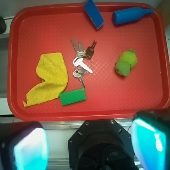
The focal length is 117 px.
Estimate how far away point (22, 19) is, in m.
0.329
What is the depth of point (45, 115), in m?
0.302
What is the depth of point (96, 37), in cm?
32.9
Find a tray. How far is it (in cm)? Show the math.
Pixel: (89, 114)
Opposite edges: (8, 64), (168, 58)
Span in the image = √((168 - 8)² + (64 - 58)²) = 160 px
Physical span ≈ 44.4 cm
Distance from the camera = focal length · physical span / span in the image = 117 · 44.4 / 160 = 32.5 cm
